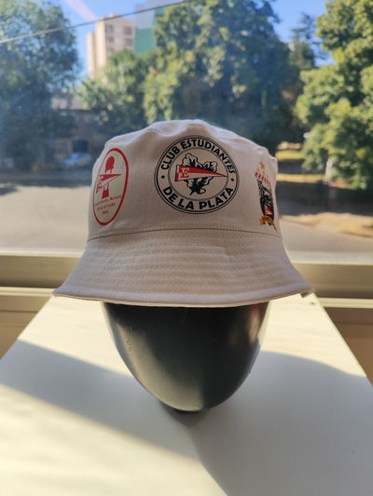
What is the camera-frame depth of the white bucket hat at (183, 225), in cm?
33.5
